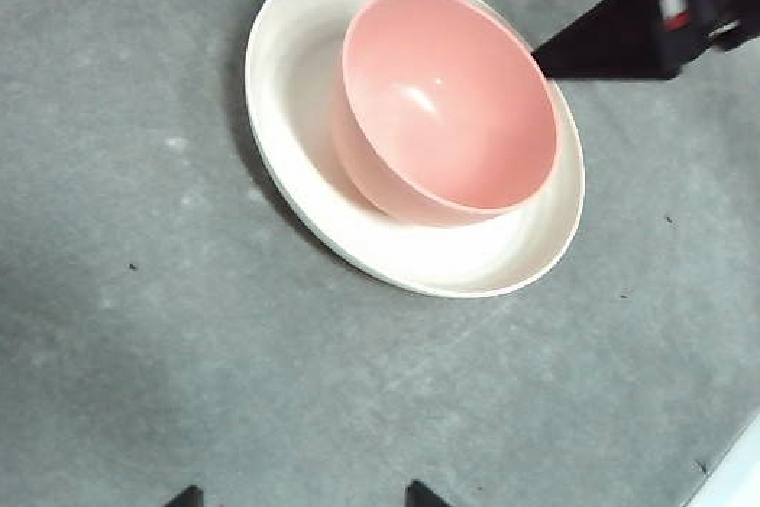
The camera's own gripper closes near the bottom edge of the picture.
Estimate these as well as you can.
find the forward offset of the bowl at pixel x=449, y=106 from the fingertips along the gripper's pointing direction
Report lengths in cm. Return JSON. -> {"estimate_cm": 29}
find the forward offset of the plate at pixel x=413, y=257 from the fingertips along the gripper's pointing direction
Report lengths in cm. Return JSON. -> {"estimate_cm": 23}
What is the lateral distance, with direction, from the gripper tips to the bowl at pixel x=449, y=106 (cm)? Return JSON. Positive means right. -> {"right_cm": 8}
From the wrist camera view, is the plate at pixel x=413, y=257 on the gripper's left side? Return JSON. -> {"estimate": false}
